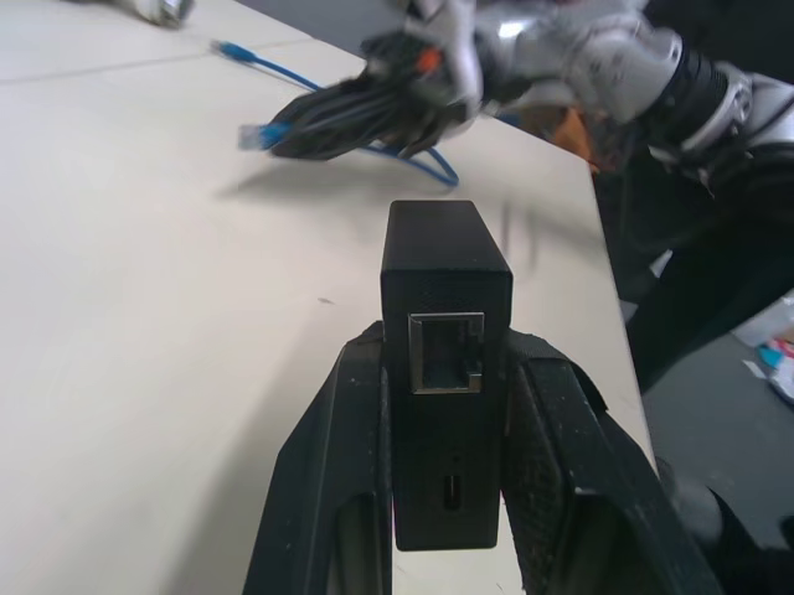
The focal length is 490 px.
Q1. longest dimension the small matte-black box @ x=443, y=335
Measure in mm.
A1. roughly 73 mm

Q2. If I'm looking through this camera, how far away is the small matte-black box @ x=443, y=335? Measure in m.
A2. roughly 0.076 m

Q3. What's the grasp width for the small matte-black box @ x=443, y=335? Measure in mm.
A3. roughly 18 mm

